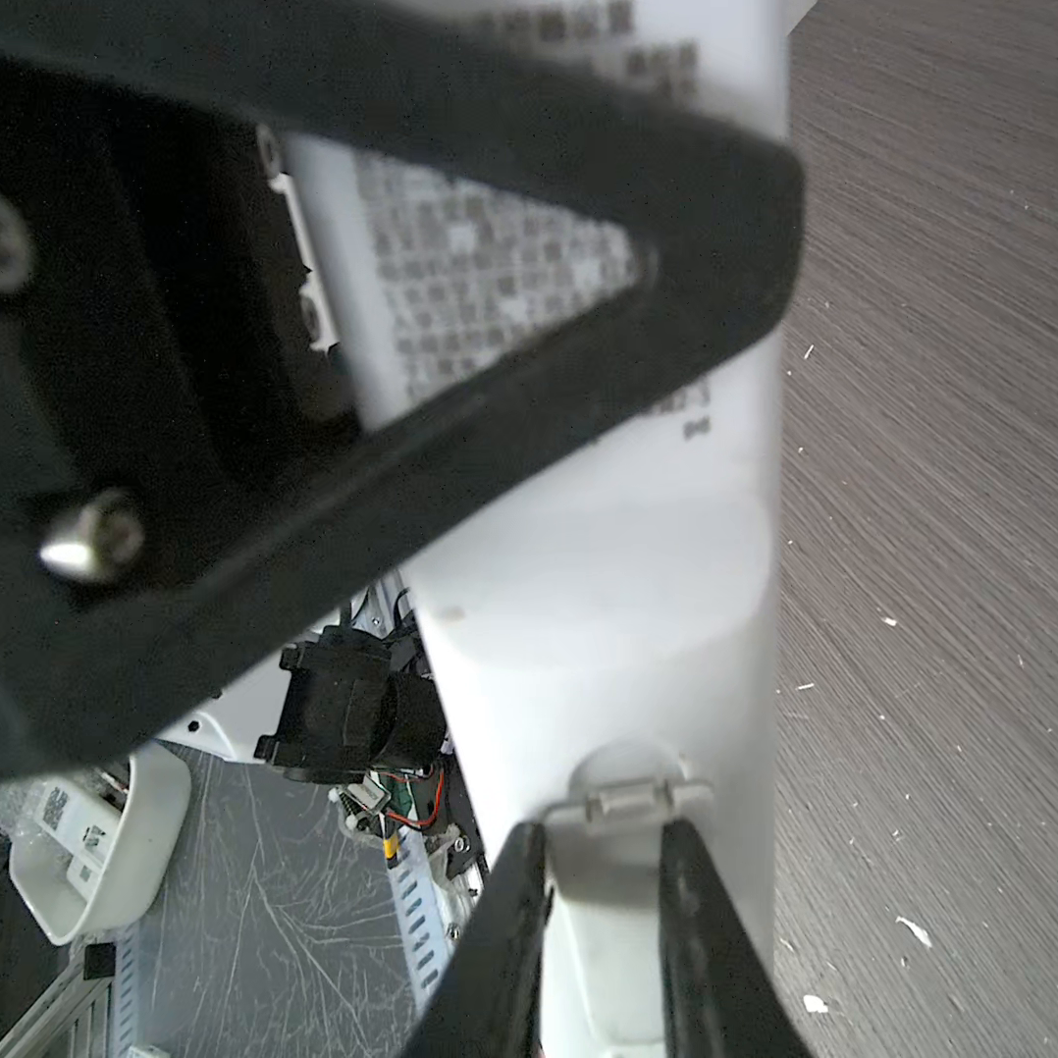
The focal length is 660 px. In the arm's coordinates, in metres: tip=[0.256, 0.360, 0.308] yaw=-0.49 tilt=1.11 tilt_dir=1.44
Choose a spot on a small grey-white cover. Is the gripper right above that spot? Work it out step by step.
Small grey-white cover: pixel (624, 860)
Spot straight below the gripper: (598, 851)
Offset right in the image: about 0.004 m
Offset up in the image: about -0.001 m
Image right, in the arm's axes = (cos(yaw), sin(yaw)) = (cos(-0.49), sin(-0.49)) = (0.882, -0.471)
Image up, in the arm's axes = (-sin(yaw), cos(yaw)) = (0.471, 0.882)
Move = offset right * image right + offset up * image up = 0.004 * (0.882, -0.471) + (-0.001) * (0.471, 0.882) = (0.003, -0.003) m
New position = tip + move = (0.256, 0.360) + (0.003, -0.003) = (0.259, 0.357) m
Distance to move = sqrt(0.003^2 + (-0.003)^2) = 0.004 m
Lined up (within 0.02 m)? 0.004 < 0.02, so yes
